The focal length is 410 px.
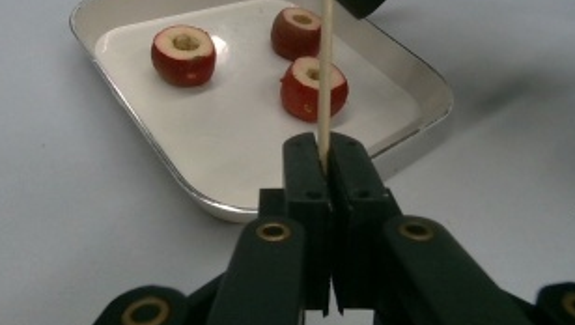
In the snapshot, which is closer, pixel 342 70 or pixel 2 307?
pixel 2 307

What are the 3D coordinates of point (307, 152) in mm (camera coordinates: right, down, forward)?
(4, -2, 95)

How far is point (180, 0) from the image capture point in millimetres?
222

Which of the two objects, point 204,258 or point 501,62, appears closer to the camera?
point 204,258

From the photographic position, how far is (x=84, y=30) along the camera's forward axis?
18.6 centimetres

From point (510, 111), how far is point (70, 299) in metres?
0.240

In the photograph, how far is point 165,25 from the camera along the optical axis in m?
0.216

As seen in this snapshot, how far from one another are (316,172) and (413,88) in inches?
6.12

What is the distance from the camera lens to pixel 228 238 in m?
0.144

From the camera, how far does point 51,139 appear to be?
0.508 ft

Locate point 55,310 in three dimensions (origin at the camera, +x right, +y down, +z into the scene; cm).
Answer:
(-6.8, 4.3, 11.7)

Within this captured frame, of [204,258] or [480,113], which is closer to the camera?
[204,258]

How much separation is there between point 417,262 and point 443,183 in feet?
0.441

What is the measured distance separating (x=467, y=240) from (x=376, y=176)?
0.347ft

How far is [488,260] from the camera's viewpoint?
0.163 meters

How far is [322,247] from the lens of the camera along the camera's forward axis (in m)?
0.078

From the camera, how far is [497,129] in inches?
8.81

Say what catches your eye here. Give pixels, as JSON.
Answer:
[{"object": "skewer", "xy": [327, 32]}]
